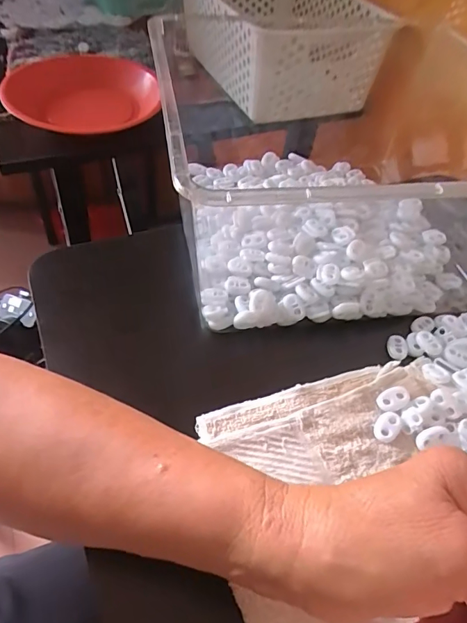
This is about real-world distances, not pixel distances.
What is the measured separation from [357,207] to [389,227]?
0.123 feet

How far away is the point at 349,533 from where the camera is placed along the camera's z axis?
6.99 inches

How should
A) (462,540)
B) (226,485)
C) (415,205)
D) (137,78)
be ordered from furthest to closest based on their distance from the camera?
(137,78), (415,205), (226,485), (462,540)

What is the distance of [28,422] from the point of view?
0.228 m

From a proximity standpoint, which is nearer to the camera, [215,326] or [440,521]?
[440,521]

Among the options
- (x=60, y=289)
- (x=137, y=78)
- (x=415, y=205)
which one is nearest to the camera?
(x=60, y=289)

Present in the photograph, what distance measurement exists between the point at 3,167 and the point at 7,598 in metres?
0.408

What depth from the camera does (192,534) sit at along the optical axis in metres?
0.198

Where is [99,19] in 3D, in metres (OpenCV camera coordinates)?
(-0.218, -0.476, 0.735)

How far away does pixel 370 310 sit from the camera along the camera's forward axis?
373 millimetres

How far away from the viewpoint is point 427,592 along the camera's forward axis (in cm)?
16.8

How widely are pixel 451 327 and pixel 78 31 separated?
0.695 m

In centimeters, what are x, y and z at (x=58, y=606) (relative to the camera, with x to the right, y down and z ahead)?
(-14.3, 24.0, 35.9)

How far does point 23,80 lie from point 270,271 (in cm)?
42.3

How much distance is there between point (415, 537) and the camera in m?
0.170

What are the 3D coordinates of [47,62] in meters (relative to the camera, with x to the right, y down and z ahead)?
(-0.237, -0.316, 0.571)

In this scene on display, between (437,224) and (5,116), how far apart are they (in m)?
0.491

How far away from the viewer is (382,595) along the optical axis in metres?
0.170

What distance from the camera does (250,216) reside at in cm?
42.2

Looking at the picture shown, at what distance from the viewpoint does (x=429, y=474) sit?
188 millimetres

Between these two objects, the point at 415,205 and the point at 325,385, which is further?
the point at 415,205

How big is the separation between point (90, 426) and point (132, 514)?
4.9 cm

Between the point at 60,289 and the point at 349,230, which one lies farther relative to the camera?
the point at 349,230
